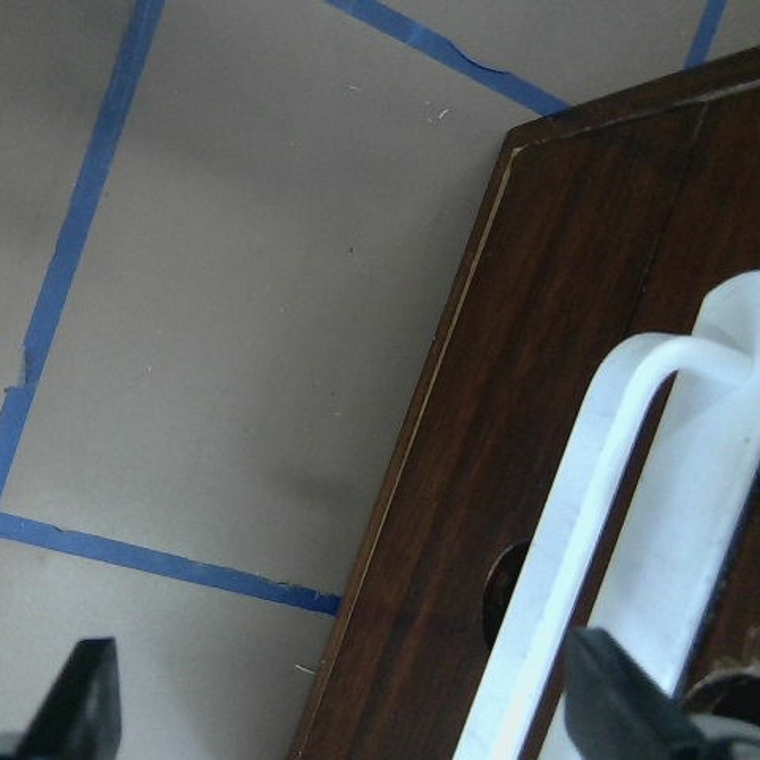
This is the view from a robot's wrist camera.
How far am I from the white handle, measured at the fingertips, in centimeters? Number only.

11.2

